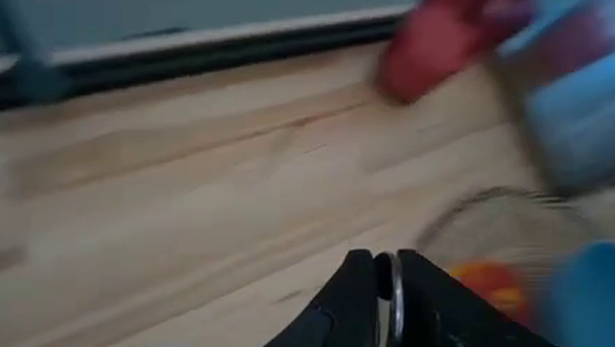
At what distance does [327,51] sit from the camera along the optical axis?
464 mm

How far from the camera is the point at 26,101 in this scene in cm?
33.4

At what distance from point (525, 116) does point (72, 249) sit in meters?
0.477

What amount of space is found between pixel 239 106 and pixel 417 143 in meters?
0.185

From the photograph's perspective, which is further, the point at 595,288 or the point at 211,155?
the point at 595,288

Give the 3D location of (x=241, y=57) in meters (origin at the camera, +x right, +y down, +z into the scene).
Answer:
(-0.056, -0.099, 0.407)

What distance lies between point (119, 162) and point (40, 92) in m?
0.066

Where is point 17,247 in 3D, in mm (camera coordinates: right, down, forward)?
(-187, 48, 311)

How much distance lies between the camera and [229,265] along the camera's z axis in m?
0.356

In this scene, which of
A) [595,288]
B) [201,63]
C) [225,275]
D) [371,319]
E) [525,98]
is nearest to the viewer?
[371,319]

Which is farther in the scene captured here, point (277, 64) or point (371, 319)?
point (277, 64)

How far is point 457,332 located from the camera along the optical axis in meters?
0.064

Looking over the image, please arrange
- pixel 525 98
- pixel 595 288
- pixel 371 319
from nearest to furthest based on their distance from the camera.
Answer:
pixel 371 319, pixel 595 288, pixel 525 98

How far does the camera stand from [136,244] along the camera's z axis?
1.107 feet

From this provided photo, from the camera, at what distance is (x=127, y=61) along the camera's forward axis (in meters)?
0.364

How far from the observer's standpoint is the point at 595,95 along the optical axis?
1.473ft

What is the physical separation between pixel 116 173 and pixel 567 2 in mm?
457

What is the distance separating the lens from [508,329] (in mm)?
64

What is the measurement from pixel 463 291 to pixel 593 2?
480mm

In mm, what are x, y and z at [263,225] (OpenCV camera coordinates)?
(-35, 43, 377)

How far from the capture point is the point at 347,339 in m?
0.063

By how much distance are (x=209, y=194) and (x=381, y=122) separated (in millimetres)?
188

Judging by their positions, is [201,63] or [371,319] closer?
[371,319]
